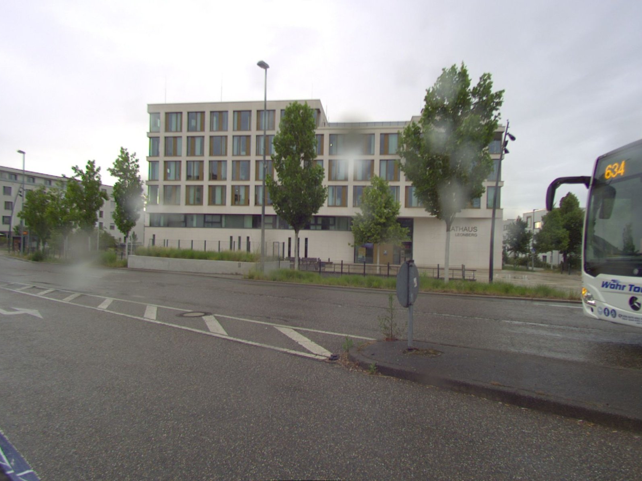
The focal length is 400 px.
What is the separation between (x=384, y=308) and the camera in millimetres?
9942

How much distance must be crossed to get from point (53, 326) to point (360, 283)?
33.7 feet

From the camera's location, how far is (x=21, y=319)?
26.9ft

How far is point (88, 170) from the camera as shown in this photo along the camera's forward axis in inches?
1138

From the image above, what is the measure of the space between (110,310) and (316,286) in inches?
296

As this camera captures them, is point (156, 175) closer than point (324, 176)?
No

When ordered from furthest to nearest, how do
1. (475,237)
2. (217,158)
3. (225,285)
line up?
1. (217,158)
2. (475,237)
3. (225,285)

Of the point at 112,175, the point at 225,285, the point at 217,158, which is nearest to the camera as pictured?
the point at 225,285

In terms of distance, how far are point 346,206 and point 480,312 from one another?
42899 millimetres

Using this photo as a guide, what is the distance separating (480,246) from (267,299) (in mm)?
43831

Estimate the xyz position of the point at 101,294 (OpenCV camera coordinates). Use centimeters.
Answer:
(-690, 166, 1238)

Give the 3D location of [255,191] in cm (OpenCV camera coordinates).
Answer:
(-870, -637, 5319)

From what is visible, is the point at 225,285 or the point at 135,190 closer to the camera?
the point at 225,285

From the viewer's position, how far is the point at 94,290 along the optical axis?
45.1 feet

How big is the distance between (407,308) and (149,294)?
27.2ft

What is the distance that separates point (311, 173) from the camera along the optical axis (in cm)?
1763

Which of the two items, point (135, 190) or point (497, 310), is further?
point (135, 190)

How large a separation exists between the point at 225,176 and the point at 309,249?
14.7 meters

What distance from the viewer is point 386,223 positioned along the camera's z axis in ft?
93.0

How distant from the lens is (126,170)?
25543mm

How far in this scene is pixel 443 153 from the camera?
16.2 meters

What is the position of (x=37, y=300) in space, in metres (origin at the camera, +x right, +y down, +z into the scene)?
(-8.13, 1.66, 11.26)

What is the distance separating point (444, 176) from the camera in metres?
14.5
